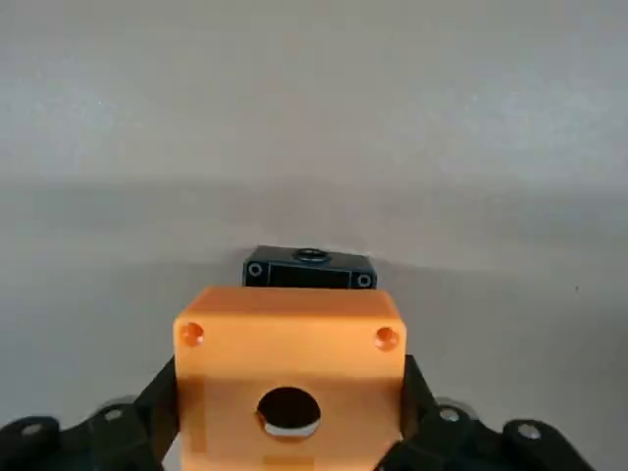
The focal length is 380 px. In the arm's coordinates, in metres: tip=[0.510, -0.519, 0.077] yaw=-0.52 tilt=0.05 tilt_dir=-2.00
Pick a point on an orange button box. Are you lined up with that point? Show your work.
Orange button box: at (289, 368)
Going straight down, the gripper lands at: (295, 364)
Gap right in the picture ≈ 0.000 m
Gap up in the picture ≈ 0.013 m
Picture right, in the arm's axes = (cos(yaw), sin(yaw)) = (cos(-0.52), sin(-0.52)) = (0.868, -0.497)
Picture up, in the arm's axes = (-sin(yaw), cos(yaw)) = (0.497, 0.868)
Move = gap right × picture right + gap up × picture up = 0.000 × (0.868, -0.497) + 0.013 × (0.497, 0.868) = (0.006, 0.011) m
Goal = tip + move = (0.510, -0.519) + (0.006, 0.011) = (0.516, -0.508) m
Distance to move = √(0.006² + 0.011²) = 0.013 m
Lined up (within 0.02 m)? 0.013 < 0.02, so yes
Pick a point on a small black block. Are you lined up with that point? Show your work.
Small black block: at (309, 268)
Going straight down, the gripper lands at: (295, 364)
Gap right in the picture ≈ 0.005 m
Gap up in the picture ≈ 0.028 m
Picture right, in the arm's axes = (cos(yaw), sin(yaw)) = (cos(-0.52), sin(-0.52)) = (0.868, -0.497)
Picture up, in the arm's axes = (-sin(yaw), cos(yaw)) = (0.497, 0.868)
Move = gap right × picture right + gap up × picture up = 0.005 × (0.868, -0.497) + 0.028 × (0.497, 0.868) = (0.018, 0.022) m
Goal = tip + move = (0.510, -0.519) + (0.018, 0.022) = (0.528, -0.497) m
Distance to move = √(0.018² + 0.022²) = 0.028 m
Lined up (within 0.02 m)? 0.028 ≥ 0.02, so no
